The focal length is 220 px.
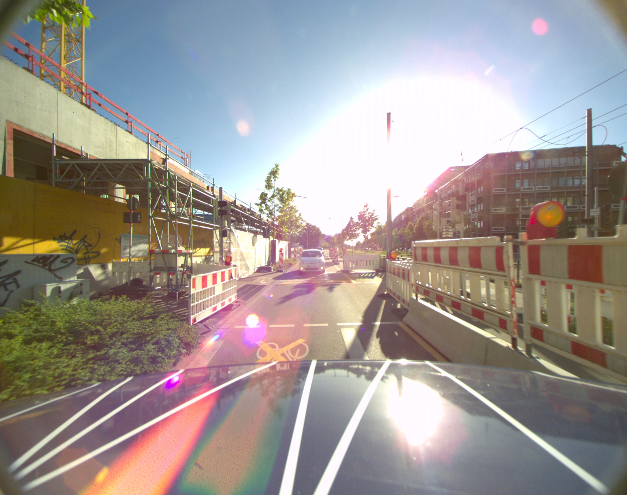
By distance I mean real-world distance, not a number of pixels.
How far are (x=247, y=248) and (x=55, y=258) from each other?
7.01 metres

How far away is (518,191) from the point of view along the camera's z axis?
1800 inches

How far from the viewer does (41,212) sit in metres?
5.33

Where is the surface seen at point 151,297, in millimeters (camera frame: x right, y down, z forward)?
(-5356, 1549, 7225)

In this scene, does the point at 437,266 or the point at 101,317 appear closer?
the point at 437,266

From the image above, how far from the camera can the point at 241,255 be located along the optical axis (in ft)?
36.2

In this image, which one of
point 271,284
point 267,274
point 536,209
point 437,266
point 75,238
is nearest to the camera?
point 437,266

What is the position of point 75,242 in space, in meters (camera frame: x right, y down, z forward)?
(-6.60, -0.21, 6.08)

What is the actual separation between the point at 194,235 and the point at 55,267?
8.71 m

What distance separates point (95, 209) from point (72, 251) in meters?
1.38

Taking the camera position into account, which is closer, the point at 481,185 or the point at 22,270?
the point at 22,270

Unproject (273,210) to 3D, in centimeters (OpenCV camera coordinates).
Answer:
(-332, -316, 1787)

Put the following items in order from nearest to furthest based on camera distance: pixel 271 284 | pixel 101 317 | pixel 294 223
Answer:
pixel 101 317 < pixel 271 284 < pixel 294 223

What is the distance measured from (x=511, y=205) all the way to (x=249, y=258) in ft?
186

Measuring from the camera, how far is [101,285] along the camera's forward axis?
6735 millimetres

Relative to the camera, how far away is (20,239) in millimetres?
4968

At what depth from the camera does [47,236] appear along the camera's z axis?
214 inches

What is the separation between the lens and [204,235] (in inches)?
521

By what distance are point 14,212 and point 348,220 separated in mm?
30701

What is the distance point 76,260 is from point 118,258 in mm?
1292

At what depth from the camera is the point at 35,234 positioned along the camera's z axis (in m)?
5.23

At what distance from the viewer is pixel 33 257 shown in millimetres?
5182

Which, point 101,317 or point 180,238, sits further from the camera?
point 180,238
